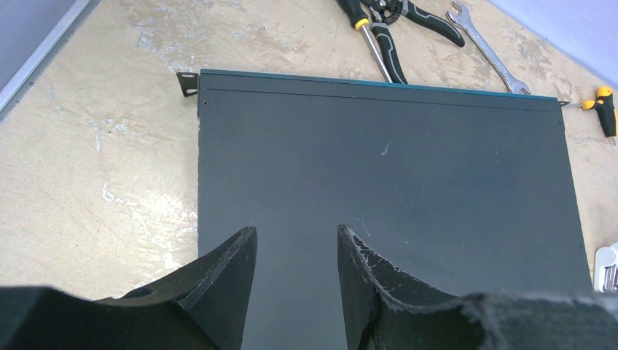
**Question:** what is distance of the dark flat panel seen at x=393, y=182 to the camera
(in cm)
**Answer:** ~32.3 centimetres

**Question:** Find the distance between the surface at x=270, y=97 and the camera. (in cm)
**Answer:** ~30.5 centimetres

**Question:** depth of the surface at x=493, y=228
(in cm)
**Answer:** ~34.4 centimetres

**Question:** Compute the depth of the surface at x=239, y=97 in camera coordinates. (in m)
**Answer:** ~0.297 metres

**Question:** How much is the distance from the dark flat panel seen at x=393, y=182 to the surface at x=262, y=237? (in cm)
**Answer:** ~14.3 centimetres

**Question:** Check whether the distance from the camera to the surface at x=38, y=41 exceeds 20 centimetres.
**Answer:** Yes

